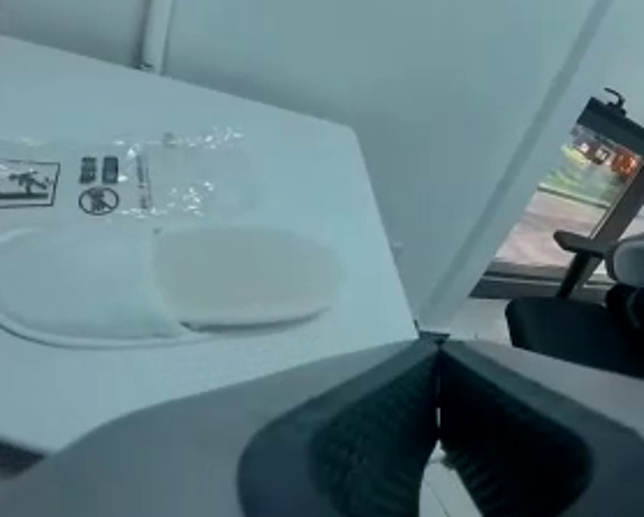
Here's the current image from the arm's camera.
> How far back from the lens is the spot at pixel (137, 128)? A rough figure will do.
approximately 0.46 m
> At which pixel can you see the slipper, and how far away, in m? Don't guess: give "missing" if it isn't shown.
(154, 284), 0.27 m
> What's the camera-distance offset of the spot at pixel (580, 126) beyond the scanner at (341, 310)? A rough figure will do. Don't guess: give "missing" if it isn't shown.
missing
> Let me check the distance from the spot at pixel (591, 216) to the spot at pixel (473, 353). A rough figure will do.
approximately 2.04 m
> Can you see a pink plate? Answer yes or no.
no
